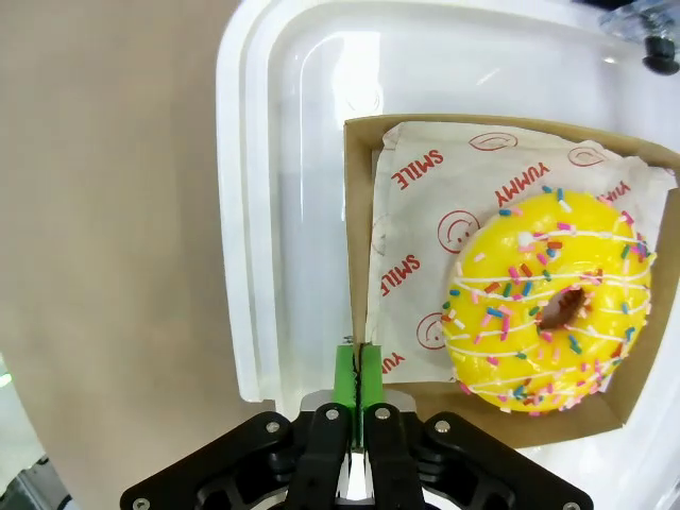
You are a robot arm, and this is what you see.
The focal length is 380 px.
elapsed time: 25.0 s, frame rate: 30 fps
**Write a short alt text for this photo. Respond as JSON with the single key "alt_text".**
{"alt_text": "A gripper with green fingertips at the edge of a cardboard box holding a yellow-iced sprinkled donut on printed paper, set on a white tray."}

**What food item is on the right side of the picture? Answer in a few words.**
A yellow donut with sprinkles

**For this image, determine the depth of the glossy white serving tray at (276,213).**
0.147 m

**Checking: how far is point (667,336) from my camera right now?**
0.154 m

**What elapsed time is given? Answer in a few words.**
25.0 s

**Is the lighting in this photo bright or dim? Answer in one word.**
Bright

